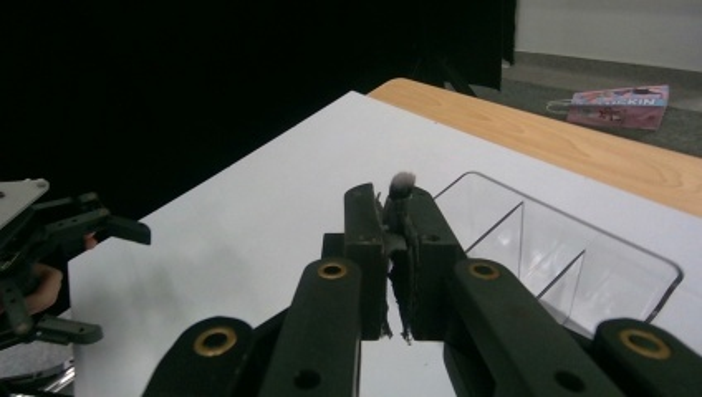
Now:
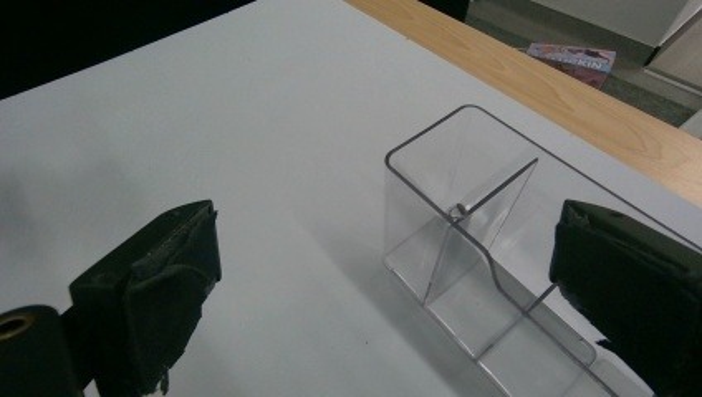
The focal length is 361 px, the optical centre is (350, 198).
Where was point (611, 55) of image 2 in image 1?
[663, 89]
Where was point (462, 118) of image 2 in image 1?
[465, 183]
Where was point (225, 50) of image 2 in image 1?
[296, 155]
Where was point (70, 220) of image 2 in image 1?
[200, 294]
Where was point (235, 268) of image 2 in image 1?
hidden
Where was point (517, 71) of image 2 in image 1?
[535, 132]
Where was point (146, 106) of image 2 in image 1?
[244, 205]
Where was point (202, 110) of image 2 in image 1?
[284, 202]
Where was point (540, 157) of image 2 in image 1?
[524, 201]
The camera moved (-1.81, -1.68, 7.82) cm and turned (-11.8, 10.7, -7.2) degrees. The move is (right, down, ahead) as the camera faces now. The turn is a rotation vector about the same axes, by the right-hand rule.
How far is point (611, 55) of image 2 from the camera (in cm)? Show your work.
Same point in image 1: (663, 89)
Lens distortion: small
Corrected for the turn = (663, 89) rotated by (11.8, -10.7, 7.2) degrees = (591, 58)
Shift in x = 591 - 611 = -20 px
Pixels from centre = 591 - 350 = 241 px
Depth = (focal length × move right - pixels from centre × move ahead) / shift = (361 × (-1.81) - 241 × 7.82) / (-20) = (-653.41 - 1884.62) / (-20) = -2538.03 / (-20) = 126.9 cm
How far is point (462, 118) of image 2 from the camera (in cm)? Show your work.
Same point in image 1: (465, 183)
Lens distortion: small
Corrected for the turn = (465, 183) rotated by (11.8, -10.7, 7.2) degrees = (402, 119)
Shift in x = 402 - 462 = -60 px
Pixels from centre = 402 - 350 = 52 px
Depth = (focal length × move right - pixels from centre × move ahead) / shift = (361 × (-1.81) - 52 × 7.82) / (-60) = (-653.41 - 406.64) / (-60) = -1060.05 / (-60) = 17.7 cm
